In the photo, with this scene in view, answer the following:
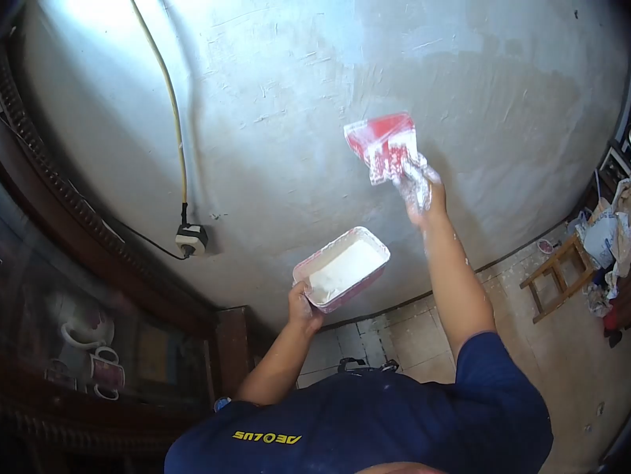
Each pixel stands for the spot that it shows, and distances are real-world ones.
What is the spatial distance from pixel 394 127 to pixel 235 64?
11.60 inches

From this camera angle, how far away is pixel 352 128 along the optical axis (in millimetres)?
384

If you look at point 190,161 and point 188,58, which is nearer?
point 188,58

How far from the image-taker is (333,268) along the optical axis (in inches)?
21.91

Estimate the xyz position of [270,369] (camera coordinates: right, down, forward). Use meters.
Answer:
(-0.082, 0.243, 0.394)

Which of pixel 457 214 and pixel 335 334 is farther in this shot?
pixel 335 334

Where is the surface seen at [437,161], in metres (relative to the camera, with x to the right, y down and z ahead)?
(0.326, -0.200, 0.567)

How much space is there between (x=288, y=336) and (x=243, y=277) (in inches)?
16.21

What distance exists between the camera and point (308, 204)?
0.59 m

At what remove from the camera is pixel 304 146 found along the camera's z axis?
1.518ft

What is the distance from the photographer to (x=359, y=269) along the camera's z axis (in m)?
0.53

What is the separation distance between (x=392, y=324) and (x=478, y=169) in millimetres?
1130

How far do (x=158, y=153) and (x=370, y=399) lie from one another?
0.64 m

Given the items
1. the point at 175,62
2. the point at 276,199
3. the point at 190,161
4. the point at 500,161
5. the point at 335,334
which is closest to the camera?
the point at 175,62

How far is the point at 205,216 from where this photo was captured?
1.764ft

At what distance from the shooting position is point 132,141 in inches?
13.47

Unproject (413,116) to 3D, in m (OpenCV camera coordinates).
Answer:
(0.215, -0.261, 0.452)

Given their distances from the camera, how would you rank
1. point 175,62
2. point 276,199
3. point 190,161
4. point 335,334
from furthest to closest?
point 335,334, point 276,199, point 190,161, point 175,62

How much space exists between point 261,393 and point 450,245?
41.2cm

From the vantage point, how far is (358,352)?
1364 millimetres

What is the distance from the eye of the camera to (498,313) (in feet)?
4.46

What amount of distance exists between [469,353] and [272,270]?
62.5 cm
